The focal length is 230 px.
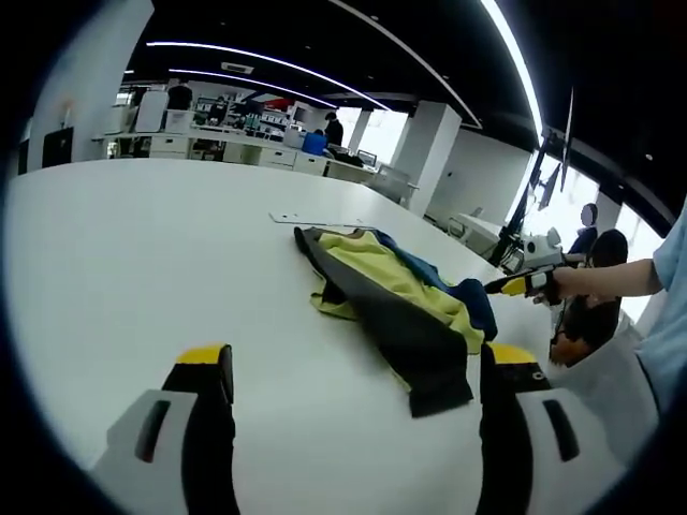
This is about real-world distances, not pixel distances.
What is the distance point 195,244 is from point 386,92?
5.503 metres

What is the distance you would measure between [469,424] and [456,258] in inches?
22.28

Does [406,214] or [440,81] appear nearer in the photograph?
[406,214]

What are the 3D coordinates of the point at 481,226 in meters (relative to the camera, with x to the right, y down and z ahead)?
(1.283, -0.262, 2.017)

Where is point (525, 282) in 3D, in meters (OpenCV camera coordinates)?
(0.297, 0.051, 0.307)

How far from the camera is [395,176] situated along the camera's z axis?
2.956m

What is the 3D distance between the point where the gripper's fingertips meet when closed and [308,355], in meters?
0.105

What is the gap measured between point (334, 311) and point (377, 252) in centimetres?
23.2

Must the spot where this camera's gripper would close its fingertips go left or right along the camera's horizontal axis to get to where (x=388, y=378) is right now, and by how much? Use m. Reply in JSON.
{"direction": "right", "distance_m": 0.038}

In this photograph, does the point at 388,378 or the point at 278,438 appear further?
the point at 388,378

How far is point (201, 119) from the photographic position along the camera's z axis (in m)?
3.879

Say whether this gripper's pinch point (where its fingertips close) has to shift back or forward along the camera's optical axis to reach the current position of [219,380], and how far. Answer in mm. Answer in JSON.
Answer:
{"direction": "back", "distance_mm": 58}

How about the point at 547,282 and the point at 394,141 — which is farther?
the point at 394,141

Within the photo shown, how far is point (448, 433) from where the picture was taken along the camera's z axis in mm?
154

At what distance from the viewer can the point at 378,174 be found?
301.2 cm

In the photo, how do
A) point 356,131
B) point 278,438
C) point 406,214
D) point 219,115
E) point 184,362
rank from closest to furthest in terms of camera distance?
1. point 184,362
2. point 278,438
3. point 406,214
4. point 219,115
5. point 356,131

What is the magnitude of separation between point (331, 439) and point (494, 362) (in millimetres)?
138

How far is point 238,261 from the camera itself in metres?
0.300

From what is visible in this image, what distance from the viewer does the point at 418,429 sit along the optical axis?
157mm

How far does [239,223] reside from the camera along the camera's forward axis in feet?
1.314

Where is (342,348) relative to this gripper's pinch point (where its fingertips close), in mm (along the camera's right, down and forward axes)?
(-9, 52, 105)

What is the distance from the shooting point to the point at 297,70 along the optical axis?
401.1 centimetres

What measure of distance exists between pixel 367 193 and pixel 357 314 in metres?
0.912

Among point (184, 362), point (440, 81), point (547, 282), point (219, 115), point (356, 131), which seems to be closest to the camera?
point (184, 362)

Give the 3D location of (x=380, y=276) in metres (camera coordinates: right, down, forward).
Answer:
(0.045, 0.040, 0.383)

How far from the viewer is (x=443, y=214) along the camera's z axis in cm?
490.1

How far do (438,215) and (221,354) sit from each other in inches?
212.02
